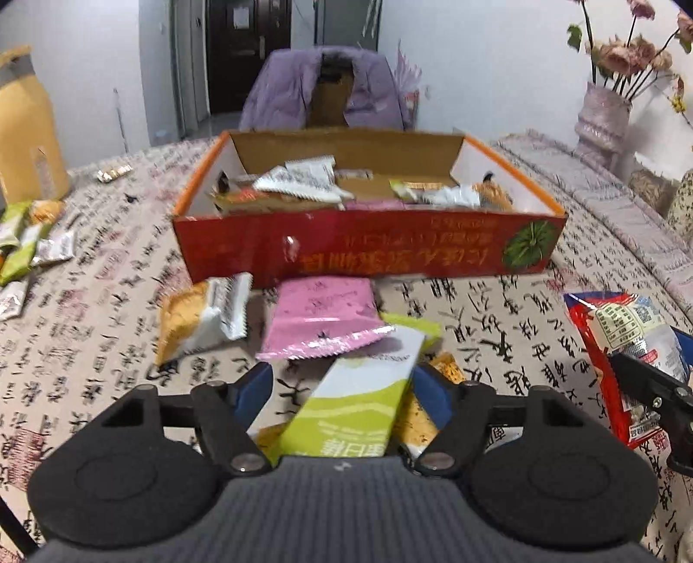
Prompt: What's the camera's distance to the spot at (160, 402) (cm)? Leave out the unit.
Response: 8.2

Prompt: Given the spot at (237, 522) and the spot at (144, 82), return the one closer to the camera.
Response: spot at (237, 522)

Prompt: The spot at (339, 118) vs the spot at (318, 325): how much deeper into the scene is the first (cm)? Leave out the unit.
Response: 90.0

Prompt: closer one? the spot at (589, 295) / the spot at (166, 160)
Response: spot at (589, 295)

